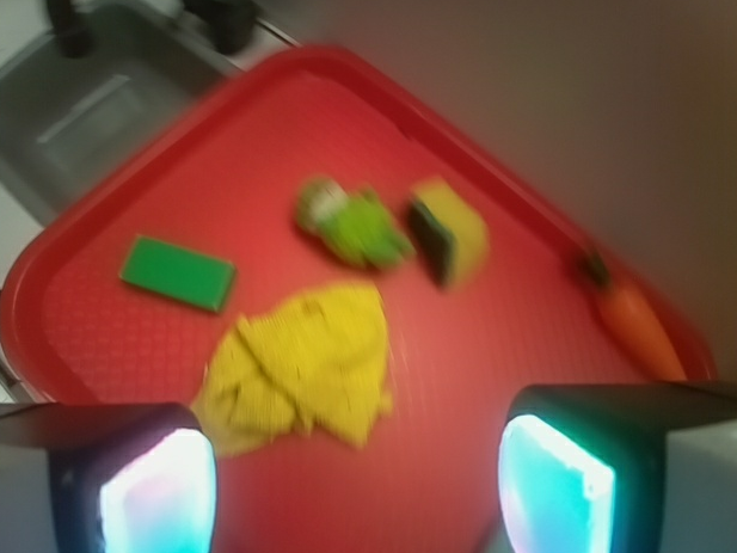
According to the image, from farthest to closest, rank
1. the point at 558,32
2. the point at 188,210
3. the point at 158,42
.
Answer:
the point at 158,42 > the point at 188,210 > the point at 558,32

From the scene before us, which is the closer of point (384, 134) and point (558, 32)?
point (558, 32)

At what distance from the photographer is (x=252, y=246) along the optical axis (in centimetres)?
25.1

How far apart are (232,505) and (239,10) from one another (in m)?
0.323

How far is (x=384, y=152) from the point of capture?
289 mm

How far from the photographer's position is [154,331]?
22.5 centimetres

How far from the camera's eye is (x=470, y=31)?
0.790ft

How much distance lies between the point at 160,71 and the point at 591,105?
0.306 m

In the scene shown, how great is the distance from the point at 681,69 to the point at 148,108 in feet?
1.105

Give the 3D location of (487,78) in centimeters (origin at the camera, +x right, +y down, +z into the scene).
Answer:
(7.7, -12.8, 25.3)

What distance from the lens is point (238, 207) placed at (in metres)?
0.258

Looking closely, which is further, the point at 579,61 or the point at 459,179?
the point at 459,179

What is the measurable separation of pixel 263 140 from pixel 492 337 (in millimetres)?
207

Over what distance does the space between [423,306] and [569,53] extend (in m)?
0.168

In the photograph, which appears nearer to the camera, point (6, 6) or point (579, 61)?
point (579, 61)

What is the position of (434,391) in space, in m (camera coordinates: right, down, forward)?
(0.040, 0.069, 0.240)

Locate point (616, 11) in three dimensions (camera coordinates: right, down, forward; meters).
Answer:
(0.127, -0.134, 0.189)

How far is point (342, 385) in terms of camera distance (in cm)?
21.1

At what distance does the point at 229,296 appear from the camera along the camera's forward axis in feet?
0.782

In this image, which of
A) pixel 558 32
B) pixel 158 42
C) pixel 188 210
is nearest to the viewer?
pixel 558 32

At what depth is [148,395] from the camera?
0.700 ft

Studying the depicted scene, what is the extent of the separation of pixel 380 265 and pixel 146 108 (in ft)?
0.698

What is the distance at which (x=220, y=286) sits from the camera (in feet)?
0.745
